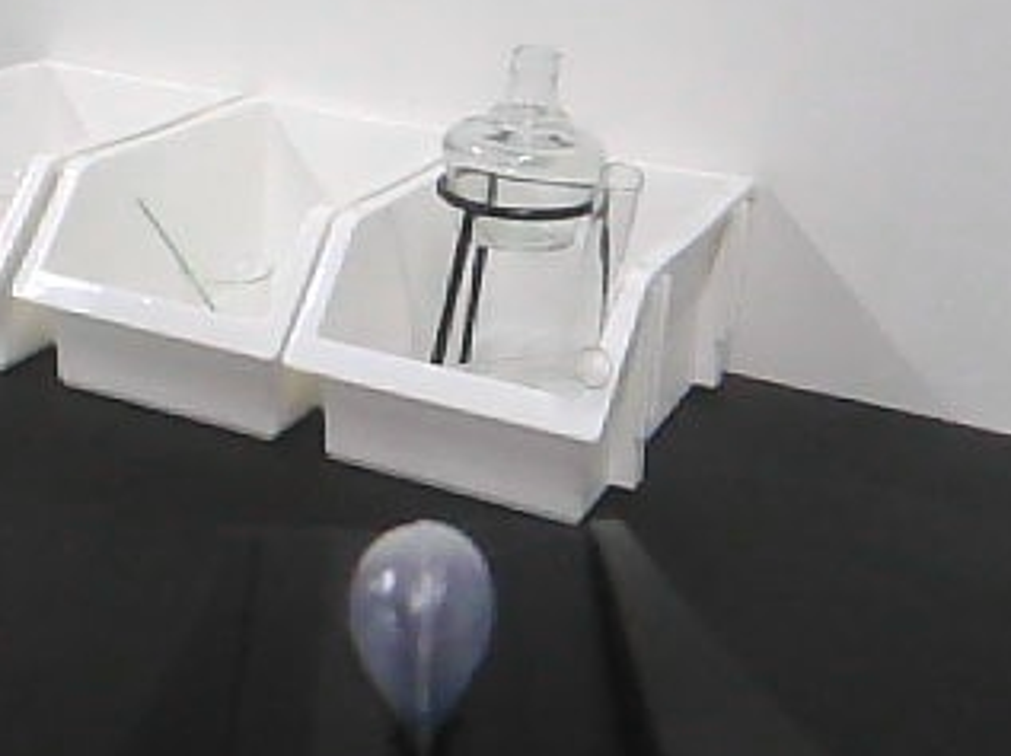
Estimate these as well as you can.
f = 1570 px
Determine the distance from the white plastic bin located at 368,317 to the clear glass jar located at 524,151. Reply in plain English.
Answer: Straight-line distance, the white plastic bin located at 368,317 to the clear glass jar located at 524,151: 11.4 cm.
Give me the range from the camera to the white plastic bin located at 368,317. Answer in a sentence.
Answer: The estimated depth of the white plastic bin located at 368,317 from the camera is 76.3 cm.
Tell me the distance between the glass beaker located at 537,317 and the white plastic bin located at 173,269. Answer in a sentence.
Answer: distance from the glass beaker located at 537,317 to the white plastic bin located at 173,269 is roughly 23.0 cm
